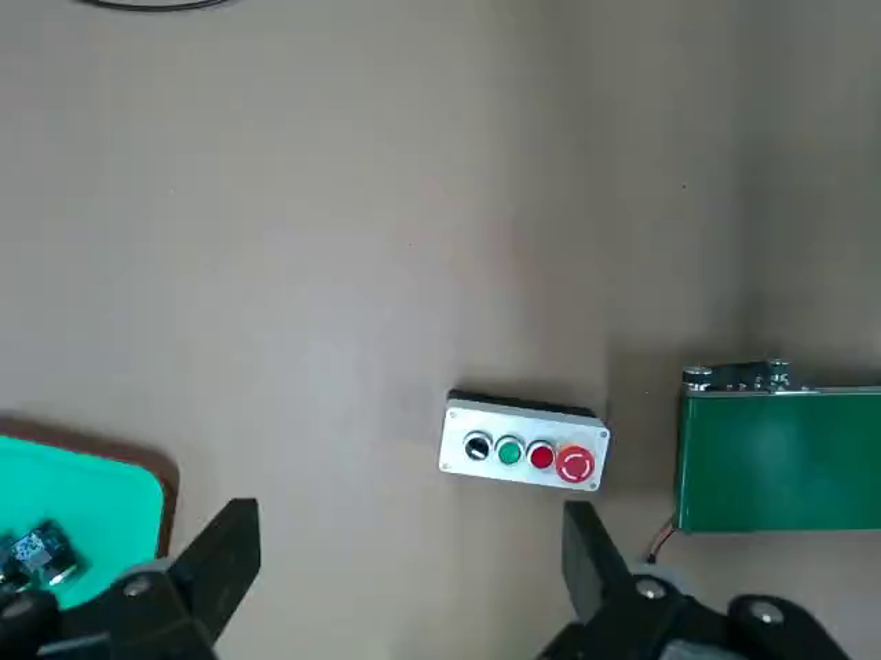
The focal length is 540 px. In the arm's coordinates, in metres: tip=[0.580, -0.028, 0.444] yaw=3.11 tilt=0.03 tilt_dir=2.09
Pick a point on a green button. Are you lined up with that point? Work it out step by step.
Green button: pixel (510, 453)
Spot straight below the gripper: (436, 322)
Error right in the image ≈ 0.076 m
Error up in the image ≈ -0.125 m
Image right, in the arm's axes = (cos(yaw), sin(yaw)) = (cos(3.11), sin(3.11)) = (-1.000, 0.032)
Image up, in the arm's axes = (-sin(yaw), cos(yaw)) = (-0.032, -1.000)
Move = error right × image right + error up × image up = 0.076 × (-1.000, 0.032) + (-0.125) × (-0.032, -1.000) = (-0.072, 0.127) m
New position = tip + move = (0.580, -0.028) + (-0.072, 0.127) = (0.508, 0.099) m
Distance to move = √((-0.072)² + 0.127²) = 0.146 m
Lined up (within 0.02 m)? 0.146 ≥ 0.02, so no
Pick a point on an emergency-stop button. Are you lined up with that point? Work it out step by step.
Emergency-stop button: pixel (573, 461)
Spot straight below the gripper: (436, 322)
Error right in the image ≈ 0.138 m
Error up in the image ≈ -0.130 m
Image right, in the arm's axes = (cos(yaw), sin(yaw)) = (cos(3.11), sin(3.11)) = (-1.000, 0.032)
Image up, in the arm's axes = (-sin(yaw), cos(yaw)) = (-0.032, -1.000)
Move = error right × image right + error up × image up = 0.138 × (-1.000, 0.032) + (-0.130) × (-0.032, -1.000) = (-0.134, 0.134) m
New position = tip + move = (0.580, -0.028) + (-0.134, 0.134) = (0.446, 0.106) m
Distance to move = √((-0.134)² + 0.134²) = 0.190 m
Lined up (within 0.02 m)? 0.190 ≥ 0.02, so no
